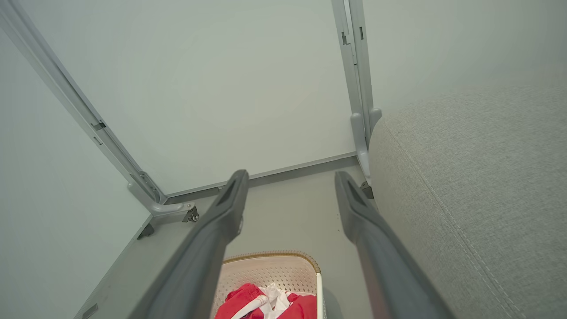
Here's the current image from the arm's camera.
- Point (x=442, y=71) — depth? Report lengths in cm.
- 68 cm
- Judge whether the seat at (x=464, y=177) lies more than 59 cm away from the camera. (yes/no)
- No
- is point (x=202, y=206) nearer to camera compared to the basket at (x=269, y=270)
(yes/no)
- No
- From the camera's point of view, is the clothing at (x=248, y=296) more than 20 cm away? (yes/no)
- Yes
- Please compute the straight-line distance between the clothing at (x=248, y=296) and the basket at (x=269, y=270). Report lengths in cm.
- 8 cm
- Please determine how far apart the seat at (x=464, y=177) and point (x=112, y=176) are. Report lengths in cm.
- 106 cm
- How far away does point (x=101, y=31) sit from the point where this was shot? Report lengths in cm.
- 69 cm
